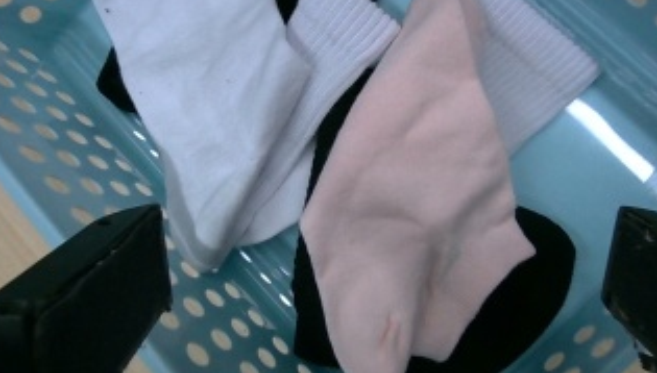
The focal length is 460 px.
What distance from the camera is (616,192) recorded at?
182 millimetres

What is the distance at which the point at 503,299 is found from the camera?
0.556ft

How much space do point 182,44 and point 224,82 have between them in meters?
0.040

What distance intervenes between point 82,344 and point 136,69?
0.566 feet

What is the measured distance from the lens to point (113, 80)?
0.214m

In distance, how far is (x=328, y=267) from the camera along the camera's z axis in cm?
16.4

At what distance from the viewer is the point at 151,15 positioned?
221 mm

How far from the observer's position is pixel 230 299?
0.184 metres

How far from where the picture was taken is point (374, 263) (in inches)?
6.38

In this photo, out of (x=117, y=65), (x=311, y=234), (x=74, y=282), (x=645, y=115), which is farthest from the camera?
(x=117, y=65)

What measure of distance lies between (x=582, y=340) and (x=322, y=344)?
9.6cm

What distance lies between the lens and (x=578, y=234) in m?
0.184

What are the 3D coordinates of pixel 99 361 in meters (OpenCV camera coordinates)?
(-0.034, 0.026, 0.068)

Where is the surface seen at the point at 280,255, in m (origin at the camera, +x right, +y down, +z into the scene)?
(-0.022, 0.031, 0.208)

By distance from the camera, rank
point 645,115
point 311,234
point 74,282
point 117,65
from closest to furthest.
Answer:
point 74,282 < point 311,234 < point 645,115 < point 117,65

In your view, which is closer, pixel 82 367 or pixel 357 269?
pixel 82 367

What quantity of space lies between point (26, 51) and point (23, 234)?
0.092 m

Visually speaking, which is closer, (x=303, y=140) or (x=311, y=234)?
(x=311, y=234)

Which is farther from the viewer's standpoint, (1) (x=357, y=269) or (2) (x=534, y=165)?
(2) (x=534, y=165)

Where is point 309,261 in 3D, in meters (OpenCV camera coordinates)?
(-0.007, 0.029, 0.174)

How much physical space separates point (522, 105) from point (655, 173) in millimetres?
61

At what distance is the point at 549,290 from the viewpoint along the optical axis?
167 millimetres
